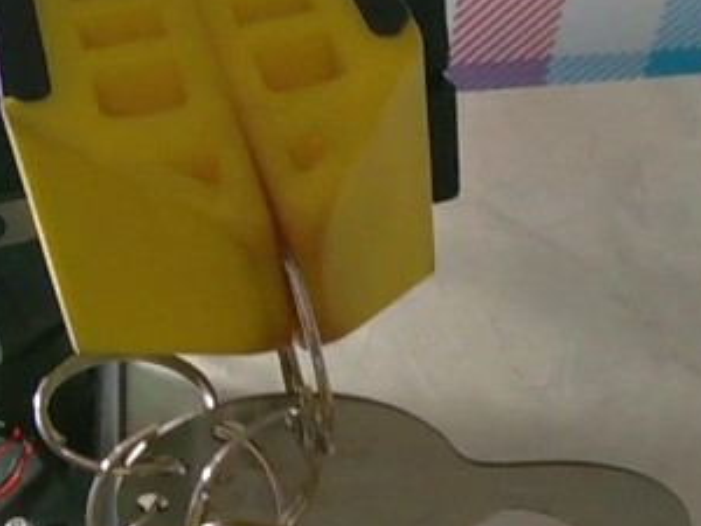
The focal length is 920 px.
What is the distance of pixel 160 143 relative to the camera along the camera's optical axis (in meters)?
0.095

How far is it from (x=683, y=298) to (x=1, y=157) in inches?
19.39

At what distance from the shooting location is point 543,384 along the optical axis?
1.695 feet

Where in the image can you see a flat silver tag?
(566,513)

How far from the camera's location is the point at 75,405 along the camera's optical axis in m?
0.470

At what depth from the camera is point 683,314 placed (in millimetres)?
561

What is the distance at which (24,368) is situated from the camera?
403 millimetres

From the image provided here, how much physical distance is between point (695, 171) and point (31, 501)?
48.8cm

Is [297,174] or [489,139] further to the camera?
[489,139]

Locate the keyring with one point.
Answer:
(304, 342)

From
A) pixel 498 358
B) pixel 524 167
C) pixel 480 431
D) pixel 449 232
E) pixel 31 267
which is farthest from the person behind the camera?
pixel 524 167

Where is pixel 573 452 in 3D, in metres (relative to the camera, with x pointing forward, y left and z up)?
(0.485, -0.115, -0.099)

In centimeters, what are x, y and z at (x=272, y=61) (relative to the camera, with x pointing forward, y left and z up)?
(10.7, 0.9, 2.3)

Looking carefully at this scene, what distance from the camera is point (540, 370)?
0.524 metres

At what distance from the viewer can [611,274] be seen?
58.1 centimetres

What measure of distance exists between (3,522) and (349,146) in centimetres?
39.4

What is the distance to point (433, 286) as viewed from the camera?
0.567m

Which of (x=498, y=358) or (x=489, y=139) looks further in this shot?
(x=489, y=139)
